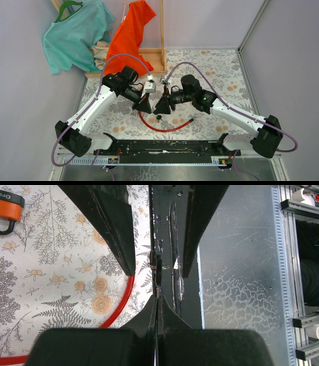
- Is the orange padlock near (10,208) rightward of where the gripper currently is?
- no
